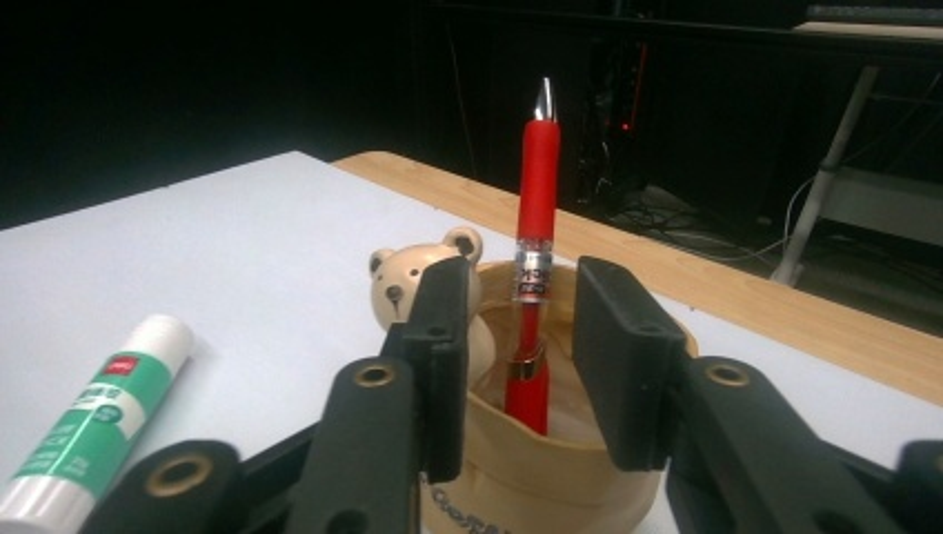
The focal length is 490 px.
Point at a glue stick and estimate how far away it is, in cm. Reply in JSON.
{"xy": [63, 477], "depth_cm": 15.2}
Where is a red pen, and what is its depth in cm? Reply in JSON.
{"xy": [528, 372], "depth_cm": 13.7}
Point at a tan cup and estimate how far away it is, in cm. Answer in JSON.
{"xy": [541, 483], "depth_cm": 10.8}
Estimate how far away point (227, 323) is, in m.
0.254
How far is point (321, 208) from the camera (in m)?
0.376
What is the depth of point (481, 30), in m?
1.241
